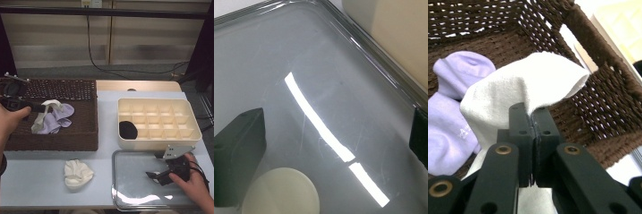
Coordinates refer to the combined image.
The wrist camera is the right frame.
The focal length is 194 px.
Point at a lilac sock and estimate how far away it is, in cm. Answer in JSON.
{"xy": [440, 134], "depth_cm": 24.5}
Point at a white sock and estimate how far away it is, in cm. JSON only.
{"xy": [520, 89], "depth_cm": 11.0}
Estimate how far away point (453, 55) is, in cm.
28.9
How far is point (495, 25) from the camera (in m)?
0.338
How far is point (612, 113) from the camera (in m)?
0.252
